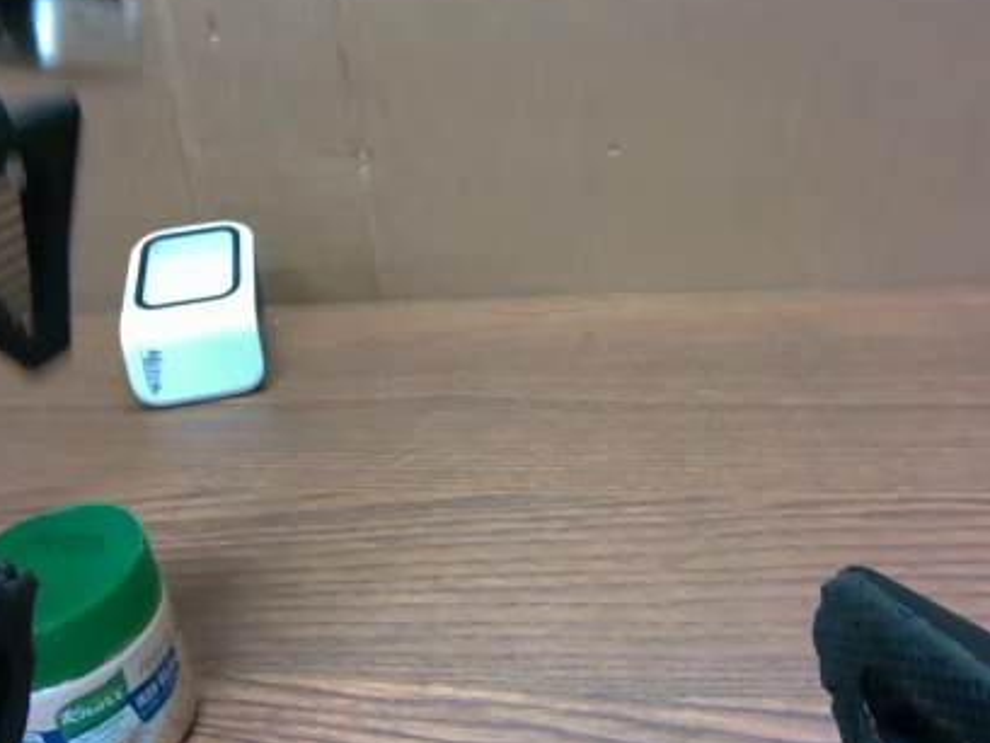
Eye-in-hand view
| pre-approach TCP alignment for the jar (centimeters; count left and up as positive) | 11, -15 |
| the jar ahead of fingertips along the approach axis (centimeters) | 11 |
